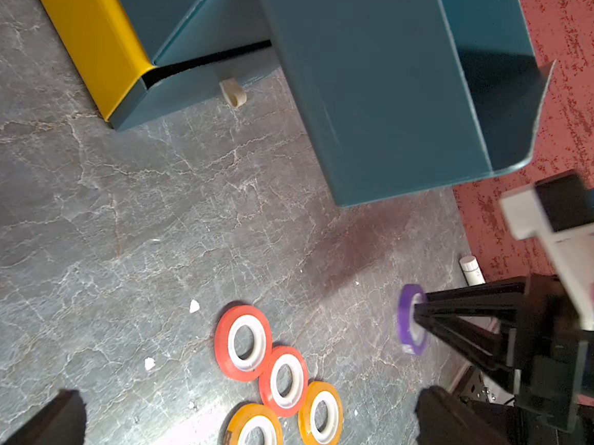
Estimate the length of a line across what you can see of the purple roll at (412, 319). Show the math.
True size ≈ 5.7 cm
Edges: (410, 284), (414, 354)
Apparent size = sqrt((414 - 410)^2 + (354 - 284)^2) = 70 px
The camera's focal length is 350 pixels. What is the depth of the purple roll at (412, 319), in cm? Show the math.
Distance = focal length * true size / apparent size = 350 * 5.7 / 70 = 28.5 cm
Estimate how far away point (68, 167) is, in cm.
22.7
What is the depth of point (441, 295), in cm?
30.1
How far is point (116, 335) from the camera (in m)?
0.22
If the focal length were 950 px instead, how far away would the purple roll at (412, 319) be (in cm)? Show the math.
Distance = focal length * true size / apparent size = 950 * 5.7 / 70 = 77.4 cm
